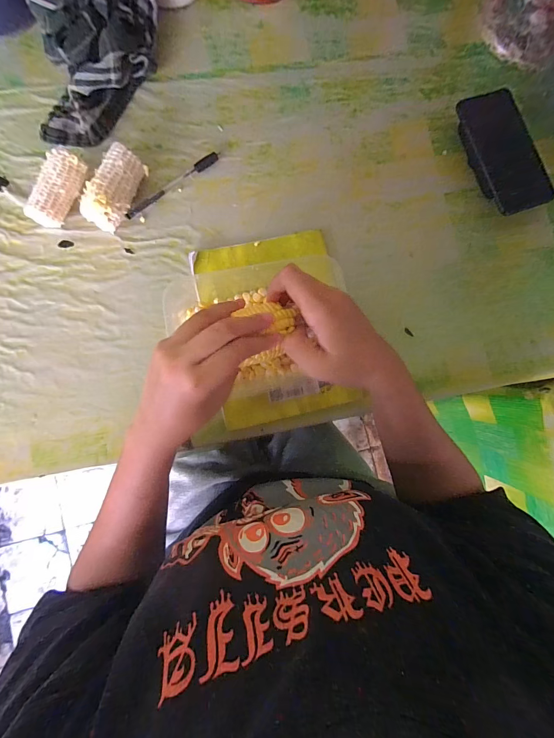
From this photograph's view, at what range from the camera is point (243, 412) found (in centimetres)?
36.9

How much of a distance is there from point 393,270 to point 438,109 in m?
0.230

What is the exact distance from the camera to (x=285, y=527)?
266 millimetres

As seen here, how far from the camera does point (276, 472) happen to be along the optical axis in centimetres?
52.7

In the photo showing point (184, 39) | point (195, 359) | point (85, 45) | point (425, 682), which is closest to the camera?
point (195, 359)

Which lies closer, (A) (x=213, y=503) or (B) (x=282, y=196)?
(B) (x=282, y=196)

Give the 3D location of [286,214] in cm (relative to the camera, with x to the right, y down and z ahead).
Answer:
(1.2, -19.2, 40.9)

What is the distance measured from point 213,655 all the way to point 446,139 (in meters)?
0.584

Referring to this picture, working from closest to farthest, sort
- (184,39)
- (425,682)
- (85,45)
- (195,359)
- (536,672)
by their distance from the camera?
(195,359)
(536,672)
(425,682)
(85,45)
(184,39)

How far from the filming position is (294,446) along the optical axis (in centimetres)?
53.8

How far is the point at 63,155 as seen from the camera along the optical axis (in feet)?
1.143

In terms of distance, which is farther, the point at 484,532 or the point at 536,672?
the point at 484,532

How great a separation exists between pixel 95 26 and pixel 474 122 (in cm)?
45.8

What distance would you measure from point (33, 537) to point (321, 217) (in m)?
1.306

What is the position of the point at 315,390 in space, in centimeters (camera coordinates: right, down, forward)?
(4.5, 2.5, 37.9)

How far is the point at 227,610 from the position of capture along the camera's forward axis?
216mm

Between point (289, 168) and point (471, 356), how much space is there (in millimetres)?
325

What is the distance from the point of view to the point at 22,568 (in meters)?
1.055

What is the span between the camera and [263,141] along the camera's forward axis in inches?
16.28

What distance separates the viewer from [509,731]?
0.881 ft

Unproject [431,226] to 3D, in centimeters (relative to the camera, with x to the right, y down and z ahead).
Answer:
(19.7, -18.2, 42.0)

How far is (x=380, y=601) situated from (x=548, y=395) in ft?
1.255

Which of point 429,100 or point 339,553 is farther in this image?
point 429,100
